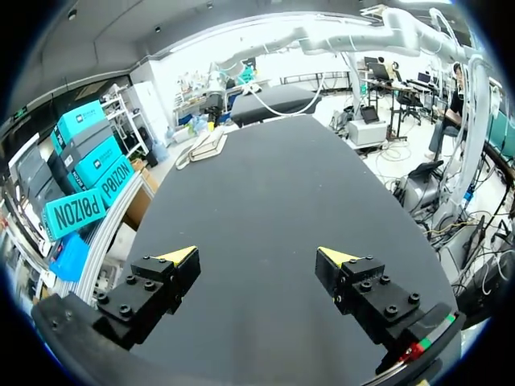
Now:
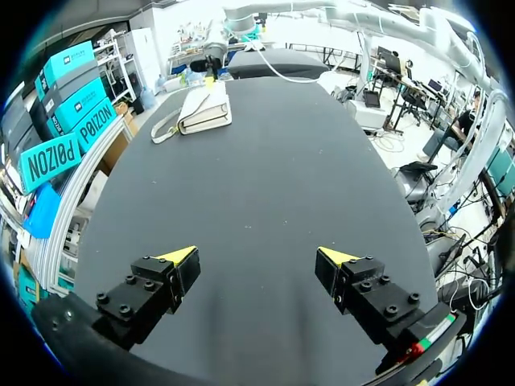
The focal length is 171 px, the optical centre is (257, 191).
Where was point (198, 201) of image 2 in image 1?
[221, 246]
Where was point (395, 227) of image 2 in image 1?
[396, 238]
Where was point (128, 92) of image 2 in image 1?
[140, 146]
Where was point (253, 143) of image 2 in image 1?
[261, 190]
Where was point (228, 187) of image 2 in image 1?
[245, 232]
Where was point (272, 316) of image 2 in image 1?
[290, 330]
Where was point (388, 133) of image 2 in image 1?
[392, 142]
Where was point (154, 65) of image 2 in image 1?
[161, 118]
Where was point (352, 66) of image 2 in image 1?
[346, 84]
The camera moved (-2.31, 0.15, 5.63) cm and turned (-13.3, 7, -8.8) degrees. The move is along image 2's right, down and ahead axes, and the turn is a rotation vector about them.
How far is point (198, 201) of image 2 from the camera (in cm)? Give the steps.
Same point in image 1: (221, 246)
Lens distortion: small
With the camera's turn undone = (221, 246) rotated by (13.3, -7, 8.8) degrees = (196, 198)
Parallax in y = 198 - 201 = -3 px, too small to triangulate
Estimated depth ≈ 27.0 cm
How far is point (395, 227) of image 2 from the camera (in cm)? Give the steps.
Same point in image 1: (396, 238)
Lens distortion: too large to triangulate
Estimated depth ≈ 21.2 cm
